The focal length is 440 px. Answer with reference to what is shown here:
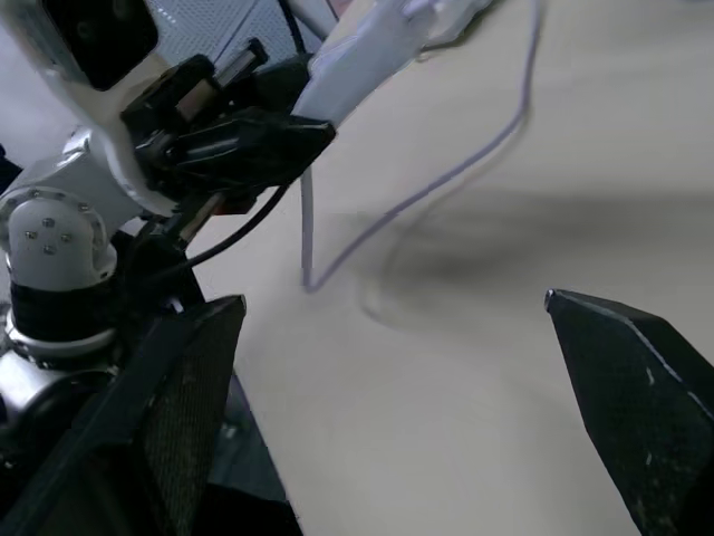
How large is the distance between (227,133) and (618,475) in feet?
0.456

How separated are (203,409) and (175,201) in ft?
0.449

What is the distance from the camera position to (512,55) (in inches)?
12.00

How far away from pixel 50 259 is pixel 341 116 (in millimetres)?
183

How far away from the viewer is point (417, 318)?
0.780ft

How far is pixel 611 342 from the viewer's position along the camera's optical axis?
0.077 m

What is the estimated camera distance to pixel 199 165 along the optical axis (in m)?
0.158

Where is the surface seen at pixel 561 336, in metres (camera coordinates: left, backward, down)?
(-0.046, -0.096, 0.015)

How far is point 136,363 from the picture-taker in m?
0.066

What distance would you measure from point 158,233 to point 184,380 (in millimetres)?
120

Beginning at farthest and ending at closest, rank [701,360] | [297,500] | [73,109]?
[297,500] > [73,109] > [701,360]

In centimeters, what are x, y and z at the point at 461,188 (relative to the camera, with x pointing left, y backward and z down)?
(-6.7, -26.9, -4.9)

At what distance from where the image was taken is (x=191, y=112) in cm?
17.2

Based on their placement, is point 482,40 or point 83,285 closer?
point 83,285

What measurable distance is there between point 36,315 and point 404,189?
23.9 cm

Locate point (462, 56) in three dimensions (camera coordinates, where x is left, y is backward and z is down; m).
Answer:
(-0.091, -0.358, -0.173)

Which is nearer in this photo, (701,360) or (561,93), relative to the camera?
(701,360)

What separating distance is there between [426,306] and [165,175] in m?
0.143

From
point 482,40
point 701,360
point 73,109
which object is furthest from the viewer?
point 482,40

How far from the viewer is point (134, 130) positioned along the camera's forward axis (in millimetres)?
171

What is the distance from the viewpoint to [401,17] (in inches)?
4.70

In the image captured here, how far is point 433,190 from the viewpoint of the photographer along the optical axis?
0.286 meters

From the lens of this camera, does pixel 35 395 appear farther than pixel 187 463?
Yes
